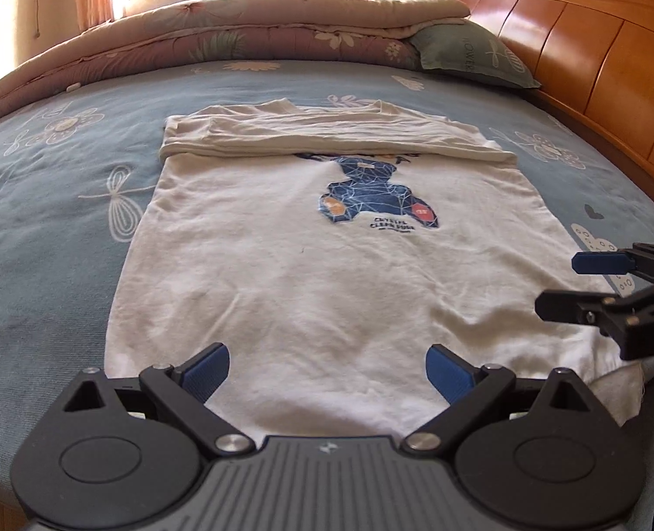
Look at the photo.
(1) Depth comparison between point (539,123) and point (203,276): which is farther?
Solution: Point (539,123).
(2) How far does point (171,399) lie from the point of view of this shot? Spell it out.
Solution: Seven centimetres.
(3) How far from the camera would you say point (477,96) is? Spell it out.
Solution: Seventy-two centimetres.
